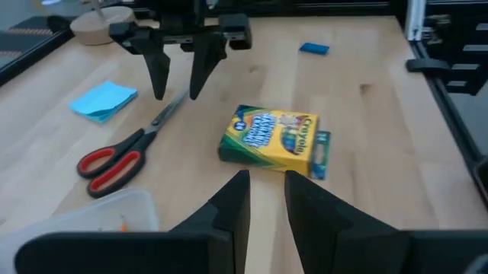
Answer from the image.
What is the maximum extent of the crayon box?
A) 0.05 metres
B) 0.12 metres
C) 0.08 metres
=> B
